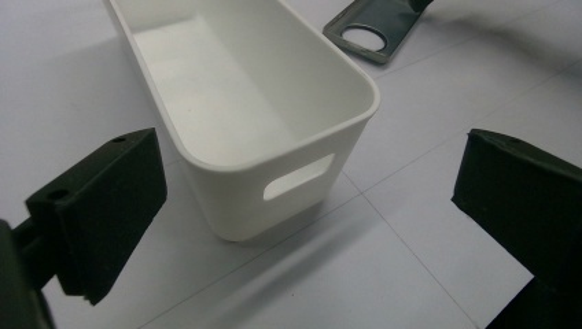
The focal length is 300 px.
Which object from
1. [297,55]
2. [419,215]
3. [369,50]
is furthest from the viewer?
[369,50]

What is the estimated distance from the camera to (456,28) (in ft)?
1.223

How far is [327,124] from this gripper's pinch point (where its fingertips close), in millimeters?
90

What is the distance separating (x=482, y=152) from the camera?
0.075m

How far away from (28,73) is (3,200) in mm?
131

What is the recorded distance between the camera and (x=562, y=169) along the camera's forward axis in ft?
0.197

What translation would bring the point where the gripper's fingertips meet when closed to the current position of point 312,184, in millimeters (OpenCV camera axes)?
(7, 16, 60)

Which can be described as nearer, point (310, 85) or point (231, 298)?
point (231, 298)

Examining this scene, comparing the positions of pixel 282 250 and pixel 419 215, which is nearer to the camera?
pixel 282 250

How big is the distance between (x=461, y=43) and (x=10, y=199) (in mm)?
452

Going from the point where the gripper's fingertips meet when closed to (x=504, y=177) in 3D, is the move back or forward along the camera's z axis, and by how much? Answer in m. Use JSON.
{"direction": "back", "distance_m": 0.037}

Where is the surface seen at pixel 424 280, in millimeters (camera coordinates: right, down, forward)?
(85, 74, 188)

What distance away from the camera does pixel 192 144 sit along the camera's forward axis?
0.231 meters

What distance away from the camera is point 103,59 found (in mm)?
278

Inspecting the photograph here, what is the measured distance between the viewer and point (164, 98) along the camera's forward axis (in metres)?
0.256

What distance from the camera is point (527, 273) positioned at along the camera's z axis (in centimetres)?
19.9

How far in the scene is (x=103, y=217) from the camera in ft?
0.211

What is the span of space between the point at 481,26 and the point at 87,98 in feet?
1.488

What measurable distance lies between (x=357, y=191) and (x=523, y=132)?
0.600ft

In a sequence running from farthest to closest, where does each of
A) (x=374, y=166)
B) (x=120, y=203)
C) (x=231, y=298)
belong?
(x=374, y=166) → (x=231, y=298) → (x=120, y=203)

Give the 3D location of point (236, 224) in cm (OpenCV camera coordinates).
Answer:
(-2.9, 3.1, 15.8)

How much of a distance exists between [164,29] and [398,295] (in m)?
0.325

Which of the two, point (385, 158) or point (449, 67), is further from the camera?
point (449, 67)

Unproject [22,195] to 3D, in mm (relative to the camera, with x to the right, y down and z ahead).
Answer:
(-178, 20, 196)

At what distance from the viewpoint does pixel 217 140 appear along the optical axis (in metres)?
0.235

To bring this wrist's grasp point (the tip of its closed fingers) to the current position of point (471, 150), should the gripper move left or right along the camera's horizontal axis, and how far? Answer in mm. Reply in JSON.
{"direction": "right", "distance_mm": 43}

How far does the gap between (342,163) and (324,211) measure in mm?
53
